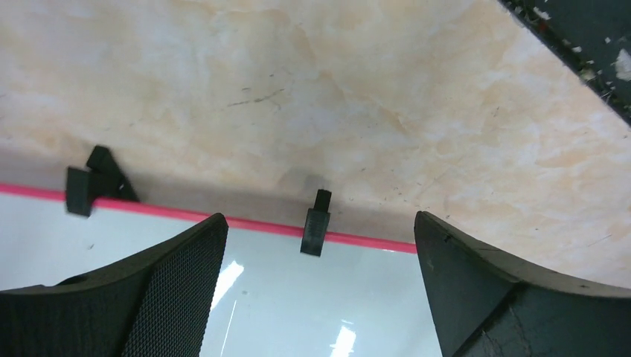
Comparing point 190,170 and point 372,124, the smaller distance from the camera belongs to point 372,124.
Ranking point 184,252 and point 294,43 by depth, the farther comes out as point 294,43.
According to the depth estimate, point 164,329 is 3.5 inches from the camera.
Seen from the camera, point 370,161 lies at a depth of 7.5 inches.
